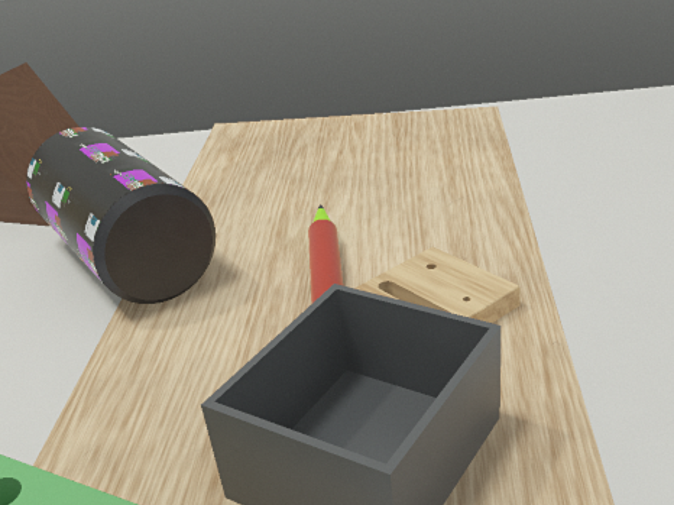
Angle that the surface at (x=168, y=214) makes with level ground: 90°
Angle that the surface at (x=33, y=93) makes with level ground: 59°
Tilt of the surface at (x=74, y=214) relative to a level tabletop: 60°
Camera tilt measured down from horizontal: 29°
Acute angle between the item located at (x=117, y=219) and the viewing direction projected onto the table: 31°
